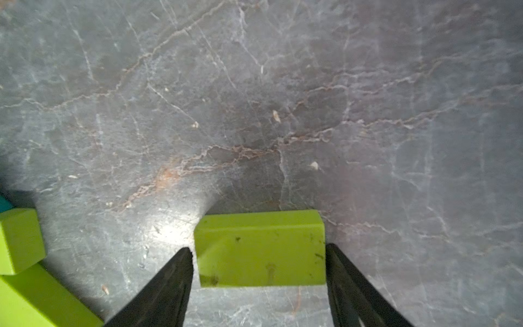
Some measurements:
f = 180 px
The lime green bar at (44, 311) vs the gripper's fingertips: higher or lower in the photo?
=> lower
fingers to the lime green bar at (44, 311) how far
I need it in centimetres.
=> 12.2 centimetres
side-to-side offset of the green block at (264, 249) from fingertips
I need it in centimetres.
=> 0.3 centimetres to the right
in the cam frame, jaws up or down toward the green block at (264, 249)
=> up
